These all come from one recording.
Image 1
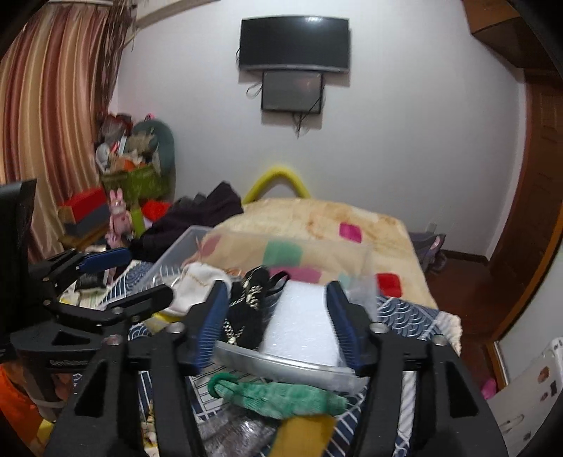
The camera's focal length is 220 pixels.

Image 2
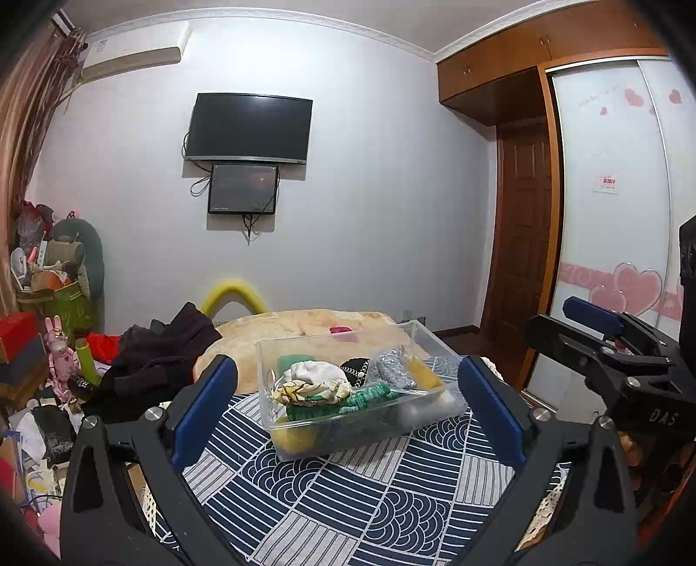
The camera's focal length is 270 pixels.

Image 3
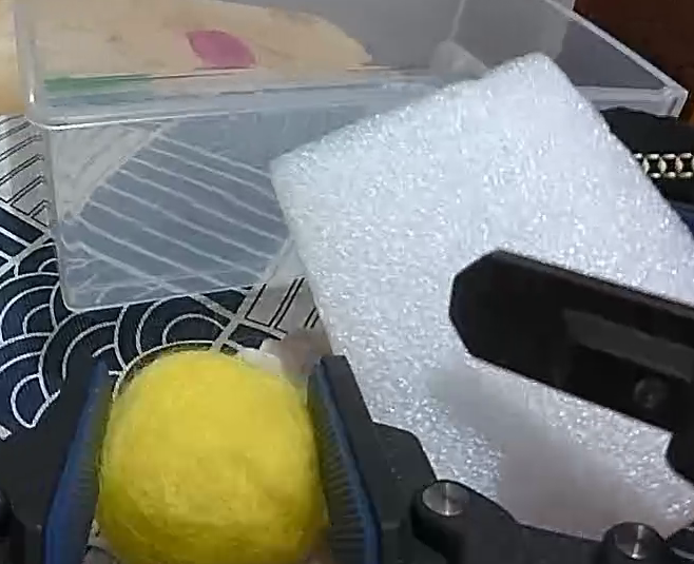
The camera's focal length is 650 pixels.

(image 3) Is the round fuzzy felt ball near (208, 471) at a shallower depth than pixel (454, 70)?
Yep.
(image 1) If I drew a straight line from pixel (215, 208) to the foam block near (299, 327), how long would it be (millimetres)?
720 mm.
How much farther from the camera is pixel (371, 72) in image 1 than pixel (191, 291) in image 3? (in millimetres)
842 mm.
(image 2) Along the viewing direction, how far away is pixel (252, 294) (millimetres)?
1583 mm.
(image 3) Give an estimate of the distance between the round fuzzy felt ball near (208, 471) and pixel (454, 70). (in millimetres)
318 mm.
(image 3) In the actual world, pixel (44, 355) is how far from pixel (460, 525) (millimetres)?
141 mm.
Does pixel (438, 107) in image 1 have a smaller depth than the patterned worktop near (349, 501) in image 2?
Nope.
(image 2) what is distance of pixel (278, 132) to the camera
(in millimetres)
1370 mm.
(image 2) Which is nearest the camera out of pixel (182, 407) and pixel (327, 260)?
Pixel (182, 407).
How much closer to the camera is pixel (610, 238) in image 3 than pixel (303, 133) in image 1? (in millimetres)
1242 mm.
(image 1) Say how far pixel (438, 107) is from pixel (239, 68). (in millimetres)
1433 mm.
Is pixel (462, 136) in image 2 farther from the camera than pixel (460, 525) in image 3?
Yep.
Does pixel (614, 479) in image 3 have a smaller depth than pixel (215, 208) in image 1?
Yep.
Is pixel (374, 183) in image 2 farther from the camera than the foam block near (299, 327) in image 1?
Yep.
